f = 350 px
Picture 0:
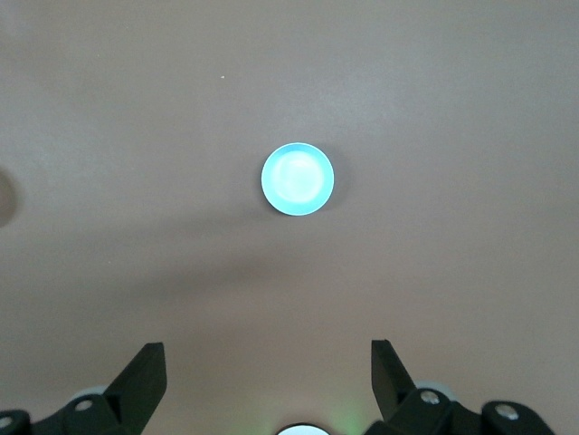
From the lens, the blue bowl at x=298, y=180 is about 61.2 cm away.
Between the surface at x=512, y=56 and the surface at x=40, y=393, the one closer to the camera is the surface at x=512, y=56.
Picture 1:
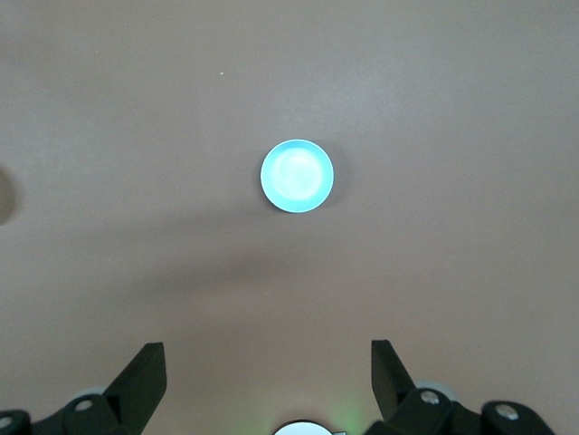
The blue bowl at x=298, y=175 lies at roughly 60.9 cm from the camera.
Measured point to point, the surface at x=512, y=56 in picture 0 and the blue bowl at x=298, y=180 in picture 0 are 41.3 cm apart.
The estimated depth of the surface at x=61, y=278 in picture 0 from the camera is 66.0 cm.
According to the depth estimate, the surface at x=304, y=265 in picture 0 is 65.1 cm from the camera.
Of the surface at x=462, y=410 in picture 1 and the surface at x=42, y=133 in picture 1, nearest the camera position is the surface at x=462, y=410 in picture 1.
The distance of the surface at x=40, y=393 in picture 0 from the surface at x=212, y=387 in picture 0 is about 35.2 cm.
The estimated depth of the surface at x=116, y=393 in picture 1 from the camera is 11.4 cm.
